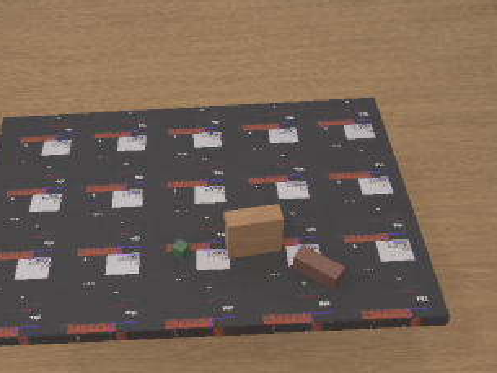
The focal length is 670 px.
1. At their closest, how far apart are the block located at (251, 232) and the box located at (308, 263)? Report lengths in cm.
3.7
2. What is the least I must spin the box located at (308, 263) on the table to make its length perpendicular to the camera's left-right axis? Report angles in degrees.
55
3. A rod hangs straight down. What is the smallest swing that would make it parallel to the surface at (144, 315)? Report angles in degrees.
90
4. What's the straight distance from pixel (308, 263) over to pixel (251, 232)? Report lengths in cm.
11.0
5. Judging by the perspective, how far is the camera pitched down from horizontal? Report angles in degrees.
46
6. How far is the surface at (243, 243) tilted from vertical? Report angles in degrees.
0
